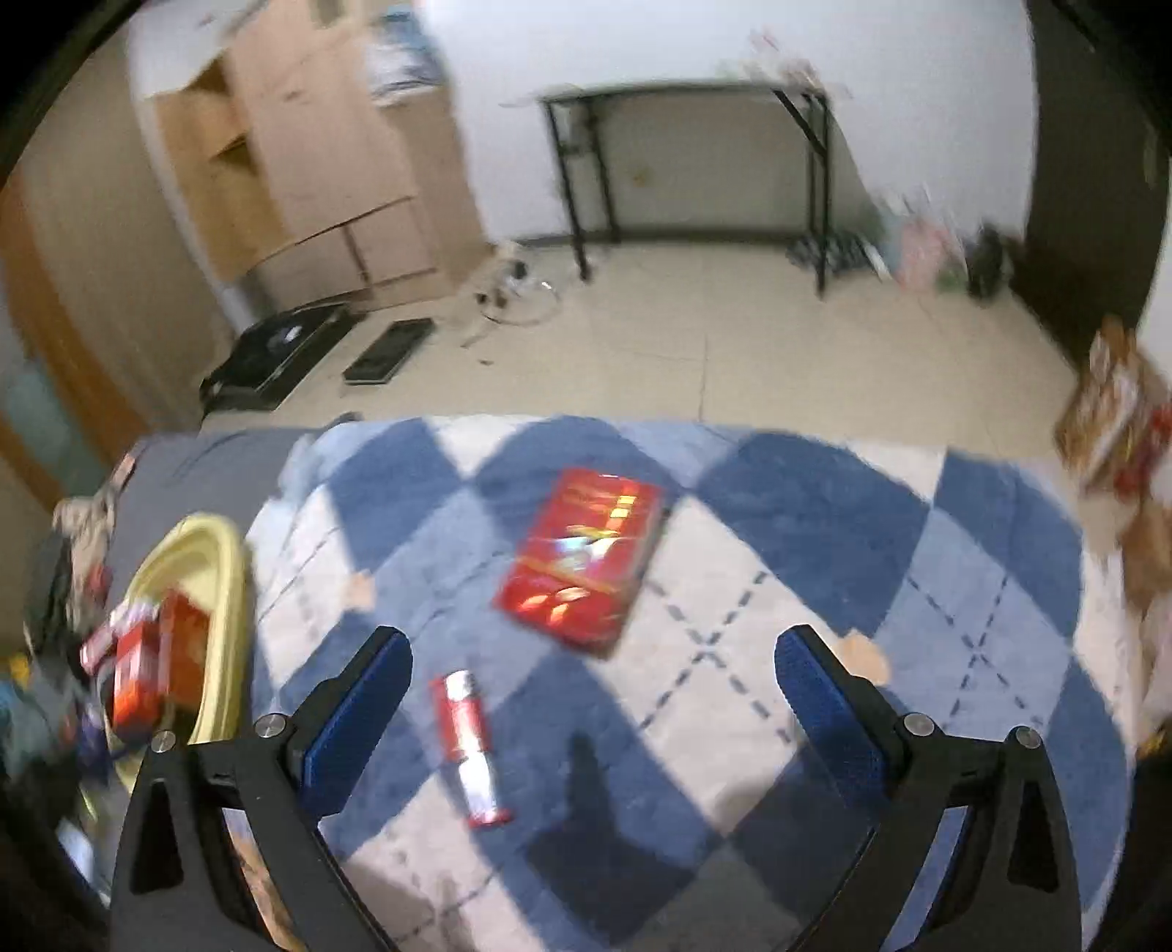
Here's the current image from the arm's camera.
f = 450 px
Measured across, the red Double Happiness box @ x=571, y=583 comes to 6.3 centimetres.
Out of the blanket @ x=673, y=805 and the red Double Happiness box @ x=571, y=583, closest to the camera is the blanket.
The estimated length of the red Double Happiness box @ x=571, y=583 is 9.0 centimetres.
